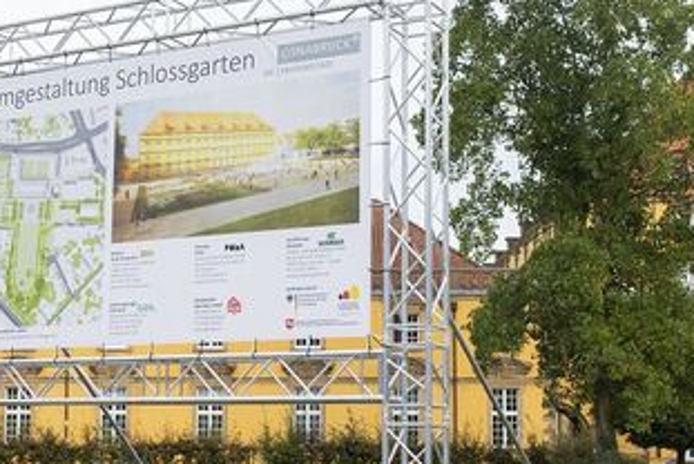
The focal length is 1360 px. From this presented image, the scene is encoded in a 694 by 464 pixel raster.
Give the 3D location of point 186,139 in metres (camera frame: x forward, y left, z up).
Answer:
(12.69, 1.51, 0.87)

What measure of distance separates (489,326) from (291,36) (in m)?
22.6

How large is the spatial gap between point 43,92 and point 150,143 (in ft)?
5.11

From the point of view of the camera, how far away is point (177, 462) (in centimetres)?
3915

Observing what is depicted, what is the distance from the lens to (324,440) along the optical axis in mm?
39021

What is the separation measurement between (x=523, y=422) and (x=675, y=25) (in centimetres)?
2091

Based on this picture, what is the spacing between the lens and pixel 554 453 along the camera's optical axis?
38.6 metres

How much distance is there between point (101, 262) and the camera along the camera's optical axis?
510 inches

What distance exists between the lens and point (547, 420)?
50.5 m

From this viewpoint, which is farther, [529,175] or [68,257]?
[529,175]

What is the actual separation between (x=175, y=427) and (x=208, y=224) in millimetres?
36714

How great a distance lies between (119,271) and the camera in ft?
42.0

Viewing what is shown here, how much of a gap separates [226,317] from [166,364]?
3.25 ft

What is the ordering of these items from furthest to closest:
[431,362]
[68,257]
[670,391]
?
1. [670,391]
2. [68,257]
3. [431,362]

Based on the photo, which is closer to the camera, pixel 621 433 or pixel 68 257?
pixel 68 257

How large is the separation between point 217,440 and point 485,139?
11681 millimetres

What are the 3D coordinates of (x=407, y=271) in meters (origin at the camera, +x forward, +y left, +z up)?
(11.45, -0.51, -0.33)

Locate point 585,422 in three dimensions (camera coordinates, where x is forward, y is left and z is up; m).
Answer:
(42.49, -7.44, -5.96)

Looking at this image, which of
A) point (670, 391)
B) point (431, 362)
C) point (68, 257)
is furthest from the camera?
point (670, 391)

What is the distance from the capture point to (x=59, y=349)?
1330cm

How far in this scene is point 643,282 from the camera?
34001 mm

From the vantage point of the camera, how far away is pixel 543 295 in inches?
1301
